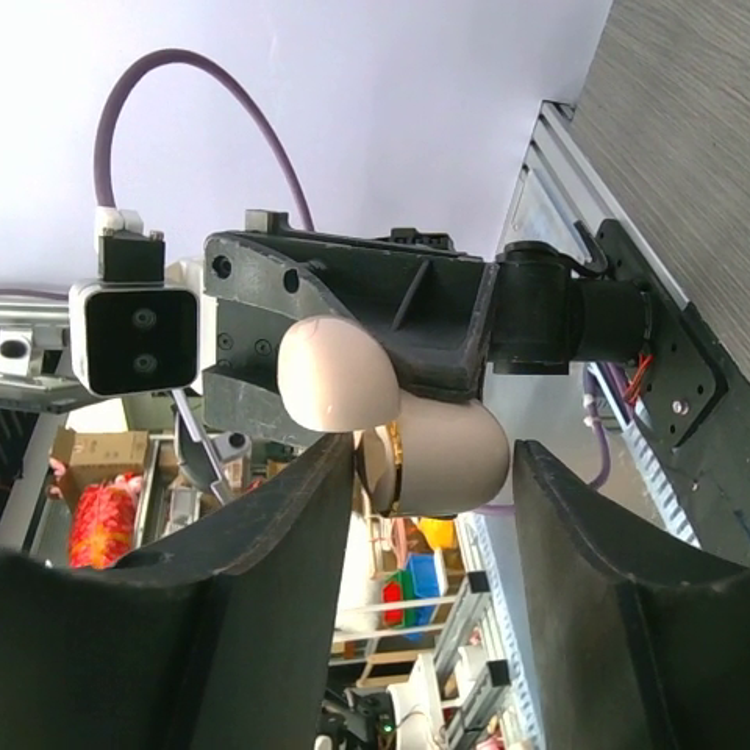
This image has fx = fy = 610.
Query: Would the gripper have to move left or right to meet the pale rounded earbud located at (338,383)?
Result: left
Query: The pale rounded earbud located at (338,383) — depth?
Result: around 118 mm
